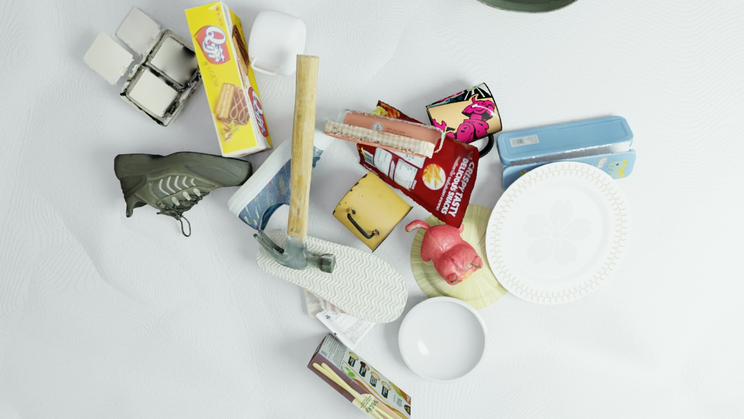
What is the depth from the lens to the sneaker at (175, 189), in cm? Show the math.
Opposite edges: (114, 171), (252, 172)
Actual size across the line of sight ≈ 23.1 cm
Apparent size = sqrt((252 - 114)^2 + (172 - 171)^2) = 138 px
Focal length ≈ 530 px
Depth = focal length * actual size / apparent size = 530 * 23.1 / 138 = 88.7 cm
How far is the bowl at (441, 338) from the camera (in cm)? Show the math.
Opposite edges: (398, 338), (485, 338)
Actual size across the line of sight ≈ 14.9 cm
Apparent size = 485 - 398 = 87 px
Depth = focal length * actual size / apparent size = 530 * 14.9 / 87 = 90.8 cm
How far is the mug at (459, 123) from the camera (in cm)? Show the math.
Opposite edges: (455, 93), (481, 157)
Actual size across the line of sight ≈ 11.1 cm
Apparent size = sqrt((481 - 455)^2 + (157 - 93)^2) = 69 px
Depth = focal length * actual size / apparent size = 530 * 11.1 / 69 = 85.3 cm
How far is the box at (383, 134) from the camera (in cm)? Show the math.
Opposite edges: (325, 120), (441, 144)
Actual size across the line of sight ≈ 17.6 cm
Apparent size = sqrt((441 - 325)^2 + (144 - 120)^2) = 118 px
Depth = focal length * actual size / apparent size = 530 * 17.6 / 118 = 79.1 cm
